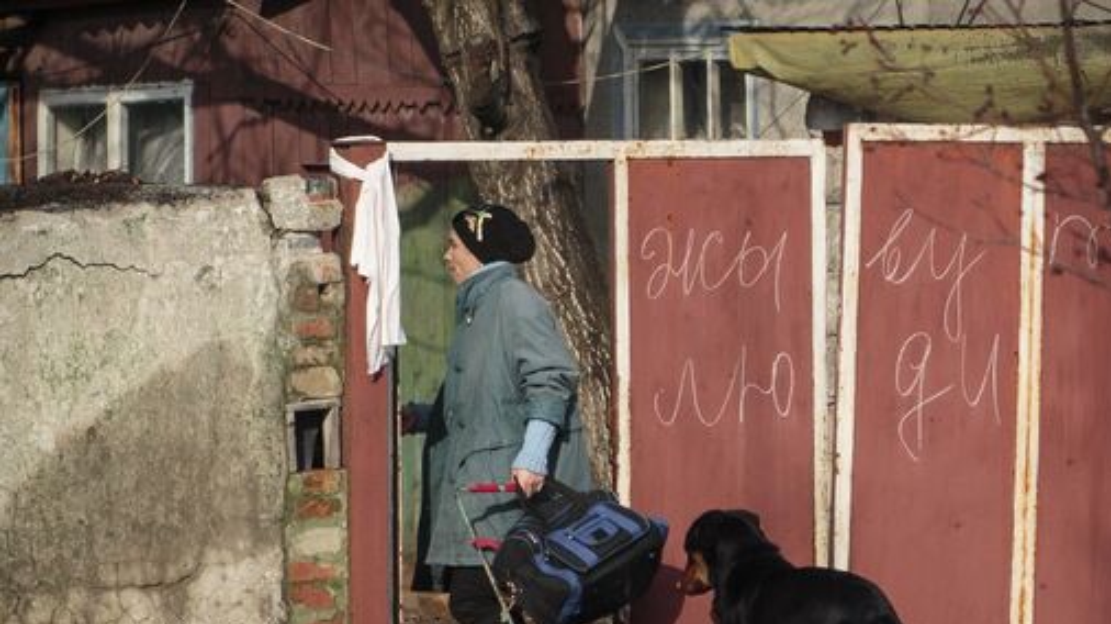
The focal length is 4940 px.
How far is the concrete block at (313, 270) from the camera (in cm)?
1650.3
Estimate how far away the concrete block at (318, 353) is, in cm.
1661.1
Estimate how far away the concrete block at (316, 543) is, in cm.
1665.8
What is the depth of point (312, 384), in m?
16.642
